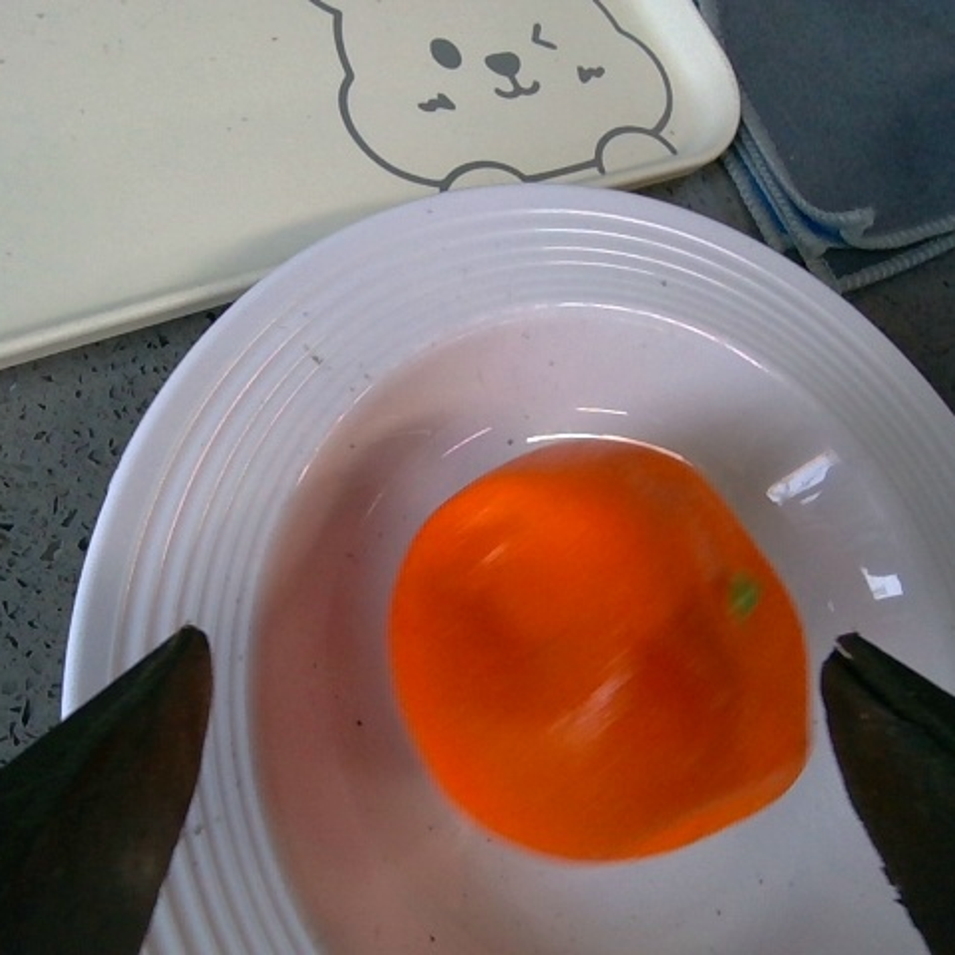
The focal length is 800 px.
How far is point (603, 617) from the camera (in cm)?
12.3
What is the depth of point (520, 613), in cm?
12.4
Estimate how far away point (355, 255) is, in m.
0.161
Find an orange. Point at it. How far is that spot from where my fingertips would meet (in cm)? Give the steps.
Where the fingertips would meet: at (507, 656), depth: about 10.2 cm
Orange: at (637, 597), depth: about 12.4 cm
Ahead = object depth - fingertip depth = 12.4 - 10.2 = 2.2 cm
Right of the fingertips: about 2.2 cm
Down from the fingertips: about -0.4 cm
Total distance = sqrt(ahead^2 + right^2 + down^2) = sqrt(2.2^2 + 2.2^2 + (-0.4)^2) = 3.1 cm
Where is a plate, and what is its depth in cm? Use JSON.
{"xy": [180, 536], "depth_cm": 13.6}
